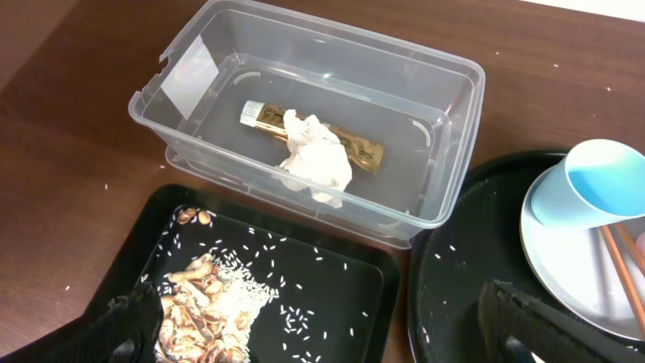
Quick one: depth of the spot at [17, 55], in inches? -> ~19.1 inches
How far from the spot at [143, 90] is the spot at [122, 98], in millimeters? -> ~164 millimeters
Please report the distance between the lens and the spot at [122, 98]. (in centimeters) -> ~44.7 centimeters
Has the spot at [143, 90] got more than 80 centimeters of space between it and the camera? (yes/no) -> no
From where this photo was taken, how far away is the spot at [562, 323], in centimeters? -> ~6.7 centimeters
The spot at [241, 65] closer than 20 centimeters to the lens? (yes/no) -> no
